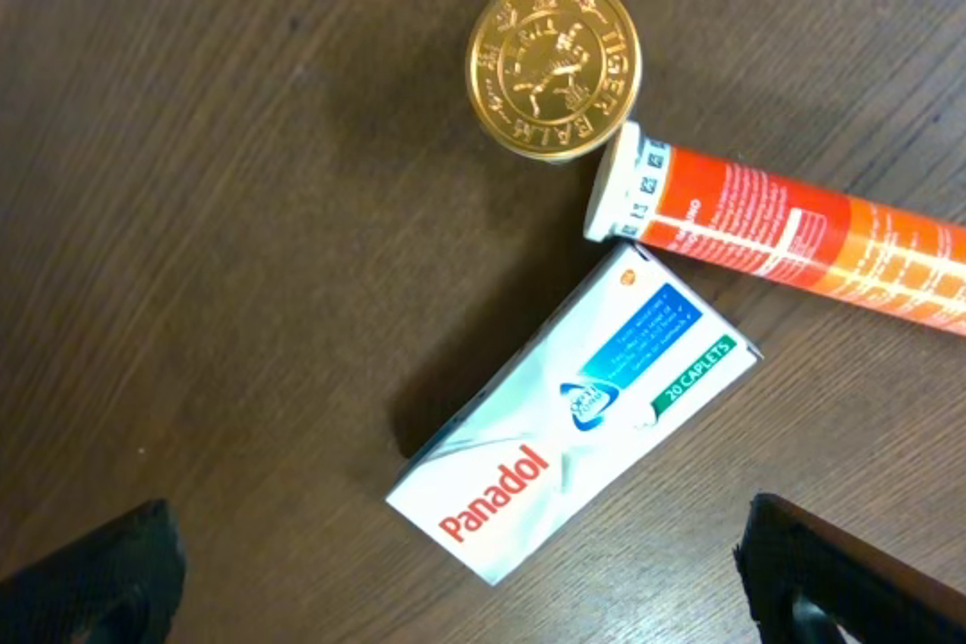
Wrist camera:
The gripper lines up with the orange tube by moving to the right.
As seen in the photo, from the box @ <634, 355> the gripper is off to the left.
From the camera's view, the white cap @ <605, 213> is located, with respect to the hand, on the right.
